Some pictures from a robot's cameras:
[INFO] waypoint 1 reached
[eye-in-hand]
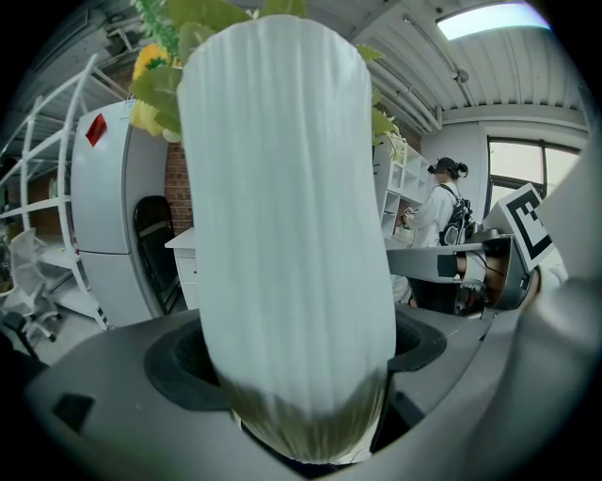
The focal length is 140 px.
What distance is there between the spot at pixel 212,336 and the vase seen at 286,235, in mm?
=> I'd say 57 millimetres.
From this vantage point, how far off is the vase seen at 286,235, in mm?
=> Looks like 54 millimetres.
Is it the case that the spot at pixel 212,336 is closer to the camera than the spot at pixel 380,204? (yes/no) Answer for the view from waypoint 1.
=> Yes.
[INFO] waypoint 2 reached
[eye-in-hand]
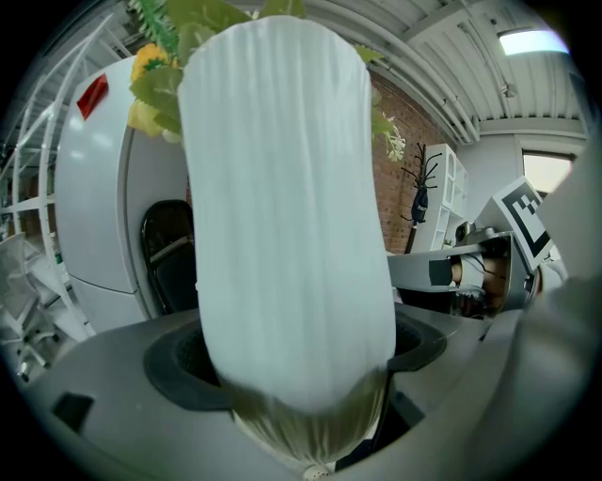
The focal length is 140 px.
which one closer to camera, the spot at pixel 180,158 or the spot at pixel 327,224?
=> Going with the spot at pixel 327,224.
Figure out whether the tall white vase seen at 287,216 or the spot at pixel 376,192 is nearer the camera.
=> The tall white vase seen at 287,216, it seems.
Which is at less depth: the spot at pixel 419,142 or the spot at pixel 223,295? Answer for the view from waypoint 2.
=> It looks like the spot at pixel 223,295 is nearer.
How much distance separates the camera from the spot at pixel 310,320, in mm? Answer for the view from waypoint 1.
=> Roughly 54 millimetres.
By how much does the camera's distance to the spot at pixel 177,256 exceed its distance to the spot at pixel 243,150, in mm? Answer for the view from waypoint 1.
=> Estimated 599 millimetres.
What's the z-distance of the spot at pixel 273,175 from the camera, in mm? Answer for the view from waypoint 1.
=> 52 millimetres or so.
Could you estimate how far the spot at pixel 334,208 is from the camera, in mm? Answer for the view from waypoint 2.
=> Around 58 millimetres.
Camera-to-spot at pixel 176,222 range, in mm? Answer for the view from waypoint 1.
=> It's about 1033 millimetres away.
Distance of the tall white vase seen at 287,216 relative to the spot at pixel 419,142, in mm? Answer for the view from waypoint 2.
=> Around 2091 millimetres.
